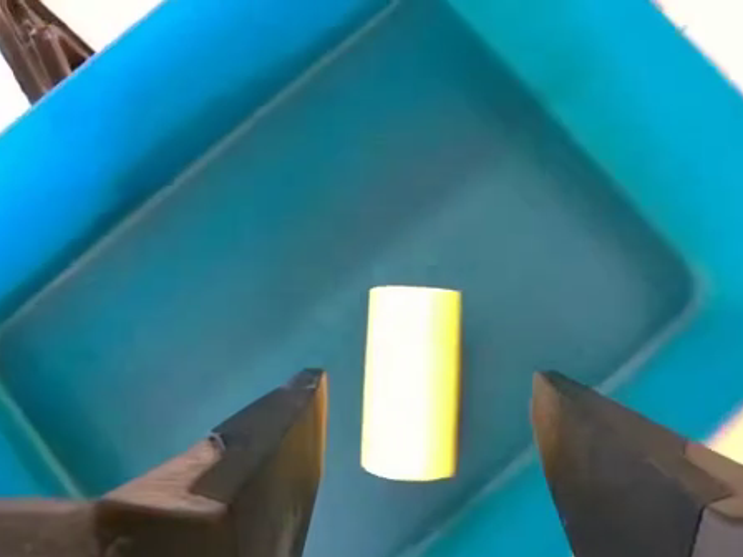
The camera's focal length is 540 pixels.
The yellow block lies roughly 7.7cm from the fingertips.
